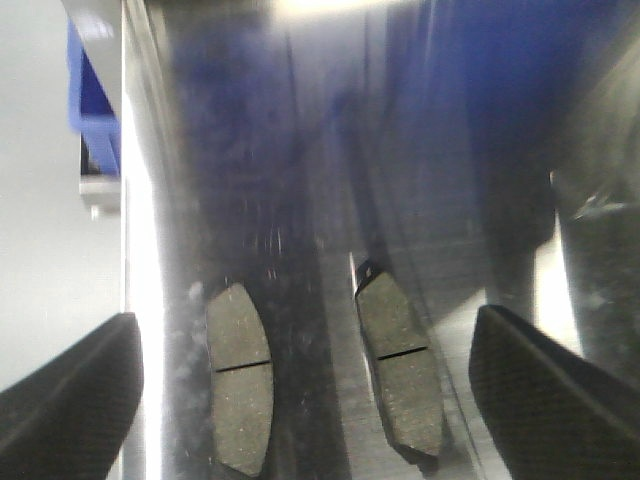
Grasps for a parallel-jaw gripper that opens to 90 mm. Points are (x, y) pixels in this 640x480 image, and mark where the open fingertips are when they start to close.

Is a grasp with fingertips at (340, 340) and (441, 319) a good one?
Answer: Yes

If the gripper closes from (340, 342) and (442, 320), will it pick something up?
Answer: Yes

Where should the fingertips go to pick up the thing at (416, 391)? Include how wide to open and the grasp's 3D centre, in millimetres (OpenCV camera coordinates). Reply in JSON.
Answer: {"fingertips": [[351, 365], [448, 346]], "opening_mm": 60, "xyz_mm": [54, 81, 290]}

